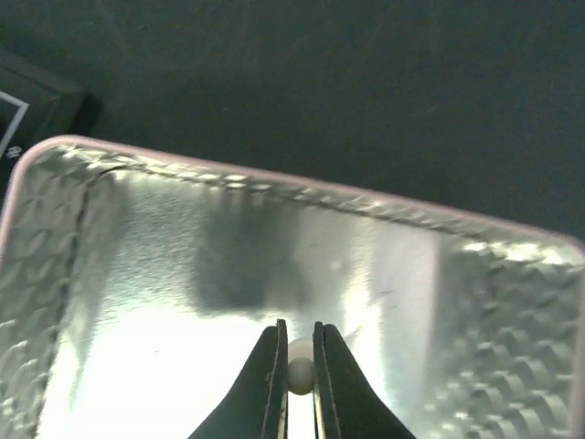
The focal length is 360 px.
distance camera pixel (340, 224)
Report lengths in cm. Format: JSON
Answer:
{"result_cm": 14.7}
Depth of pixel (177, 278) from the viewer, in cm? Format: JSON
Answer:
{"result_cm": 13.9}
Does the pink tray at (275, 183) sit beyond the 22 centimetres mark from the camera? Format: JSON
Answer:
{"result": false}
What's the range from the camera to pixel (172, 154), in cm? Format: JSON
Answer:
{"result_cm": 14.2}
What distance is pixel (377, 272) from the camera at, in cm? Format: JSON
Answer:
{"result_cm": 14.8}
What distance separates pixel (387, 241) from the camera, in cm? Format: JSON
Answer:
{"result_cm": 14.9}
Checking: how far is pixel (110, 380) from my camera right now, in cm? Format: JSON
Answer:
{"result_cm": 13.3}
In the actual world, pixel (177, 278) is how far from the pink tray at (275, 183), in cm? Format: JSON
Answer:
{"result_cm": 6.2}
